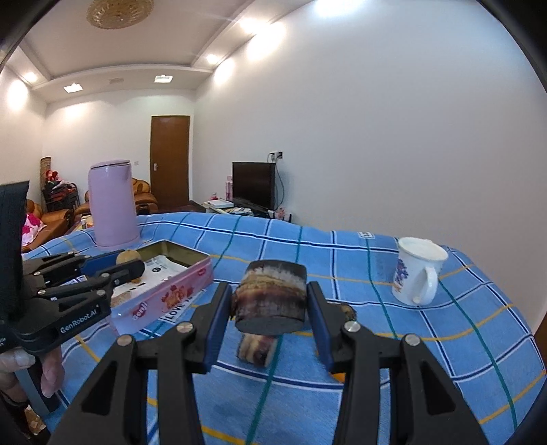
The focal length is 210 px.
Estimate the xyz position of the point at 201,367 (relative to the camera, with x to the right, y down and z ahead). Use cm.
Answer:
(-2.4, 4.7, 6.2)

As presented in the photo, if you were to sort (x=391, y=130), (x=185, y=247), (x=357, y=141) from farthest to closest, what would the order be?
(x=357, y=141) > (x=391, y=130) > (x=185, y=247)

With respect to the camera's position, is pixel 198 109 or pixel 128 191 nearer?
pixel 128 191

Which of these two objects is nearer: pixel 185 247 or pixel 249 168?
pixel 185 247

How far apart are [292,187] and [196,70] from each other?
3.116 meters

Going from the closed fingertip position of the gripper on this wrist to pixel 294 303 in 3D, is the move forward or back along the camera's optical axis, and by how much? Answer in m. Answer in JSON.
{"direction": "back", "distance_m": 0.030}

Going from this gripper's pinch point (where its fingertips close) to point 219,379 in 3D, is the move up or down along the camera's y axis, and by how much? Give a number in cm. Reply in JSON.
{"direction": "down", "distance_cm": 10.9}

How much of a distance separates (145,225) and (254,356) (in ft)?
1.777

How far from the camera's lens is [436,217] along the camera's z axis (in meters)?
0.916

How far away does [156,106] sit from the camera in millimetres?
3408

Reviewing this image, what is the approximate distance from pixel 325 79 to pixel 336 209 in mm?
1086

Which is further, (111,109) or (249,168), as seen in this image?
(111,109)

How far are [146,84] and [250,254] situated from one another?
4.675 meters

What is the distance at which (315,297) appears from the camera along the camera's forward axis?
0.323 ft

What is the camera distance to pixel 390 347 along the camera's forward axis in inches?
2.53

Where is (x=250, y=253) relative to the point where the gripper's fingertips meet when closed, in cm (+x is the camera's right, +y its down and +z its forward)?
(-3.8, 0.5, 31.9)

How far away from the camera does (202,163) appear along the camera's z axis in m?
3.682

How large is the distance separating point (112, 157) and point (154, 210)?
5.556ft

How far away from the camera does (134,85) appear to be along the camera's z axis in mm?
2801

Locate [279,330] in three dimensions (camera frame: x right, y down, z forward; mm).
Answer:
(7, 54, 110)

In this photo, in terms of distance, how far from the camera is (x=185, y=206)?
14.142ft

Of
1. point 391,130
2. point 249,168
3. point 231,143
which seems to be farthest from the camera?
point 231,143

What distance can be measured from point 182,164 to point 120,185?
14.110ft

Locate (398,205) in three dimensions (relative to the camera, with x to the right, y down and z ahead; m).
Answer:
(0.815, -0.180, 1.117)

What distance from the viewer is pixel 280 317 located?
93 millimetres

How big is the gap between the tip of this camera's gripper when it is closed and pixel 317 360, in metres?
0.139

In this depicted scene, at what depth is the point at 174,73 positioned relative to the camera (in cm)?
275.8
